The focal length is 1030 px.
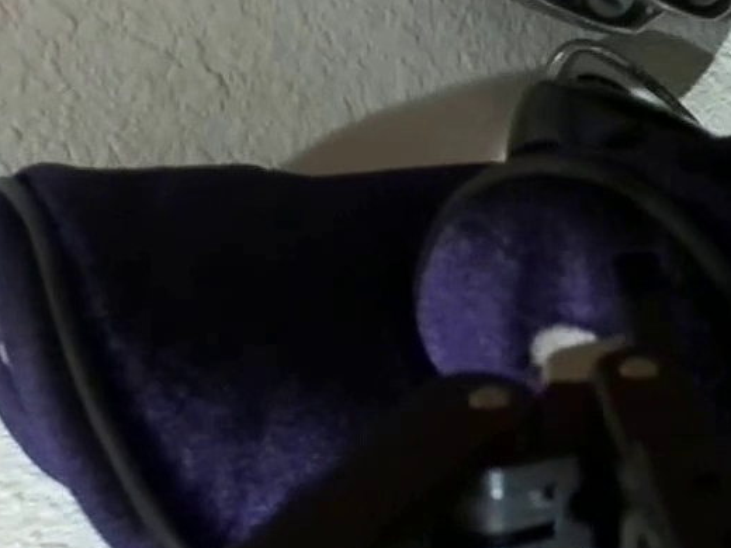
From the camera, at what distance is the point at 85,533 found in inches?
13.70

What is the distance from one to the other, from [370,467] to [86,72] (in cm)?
26.5

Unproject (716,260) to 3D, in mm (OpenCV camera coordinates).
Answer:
(53, -2, 151)

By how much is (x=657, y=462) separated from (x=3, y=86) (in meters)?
0.28

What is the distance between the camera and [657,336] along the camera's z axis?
13.7 centimetres

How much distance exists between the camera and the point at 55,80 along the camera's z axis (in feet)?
1.12

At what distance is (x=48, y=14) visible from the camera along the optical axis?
0.34m

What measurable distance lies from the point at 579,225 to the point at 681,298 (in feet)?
0.07

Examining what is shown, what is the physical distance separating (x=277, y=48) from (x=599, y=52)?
12.3 centimetres

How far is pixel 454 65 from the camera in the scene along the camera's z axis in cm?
39.2

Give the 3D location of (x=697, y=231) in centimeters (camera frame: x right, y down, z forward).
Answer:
(5.2, -0.7, 15.5)

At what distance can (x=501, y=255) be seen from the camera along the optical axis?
17.3cm

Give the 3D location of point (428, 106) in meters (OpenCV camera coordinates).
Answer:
(0.024, -0.063, 0.388)

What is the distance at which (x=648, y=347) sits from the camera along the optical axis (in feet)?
0.43

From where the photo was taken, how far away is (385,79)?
38.2cm

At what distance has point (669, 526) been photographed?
0.291 feet
